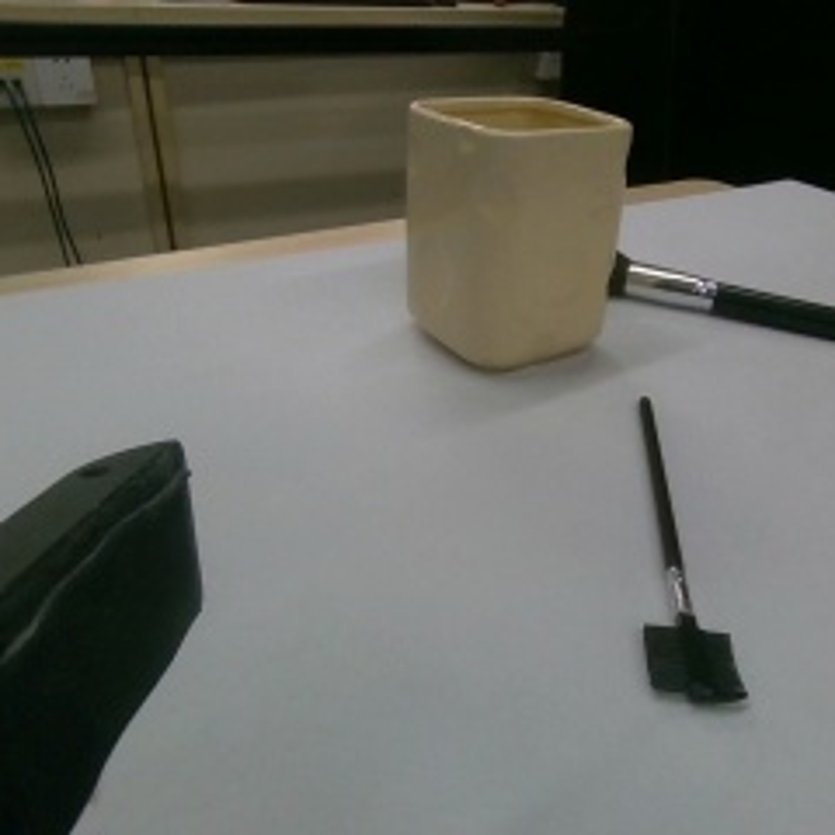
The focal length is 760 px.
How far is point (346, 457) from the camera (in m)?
0.290
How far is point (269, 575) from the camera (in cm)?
23.4
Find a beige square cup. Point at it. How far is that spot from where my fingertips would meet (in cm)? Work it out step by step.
Where the fingertips would meet: at (546, 467), depth: about 11.4 cm
Beige square cup: at (520, 158), depth: about 29.7 cm
Forward = object depth - fingertip depth = 29.7 - 11.4 = 18.3 cm
Right of the fingertips: about 0.5 cm
Down from the fingertips: about -11.0 cm
Distance = sqrt(forward^2 + right^2 + down^2) = sqrt(18.3^2 + 0.5^2 + (-11.0)^2) = 21.4 cm
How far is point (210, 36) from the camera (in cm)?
100.5
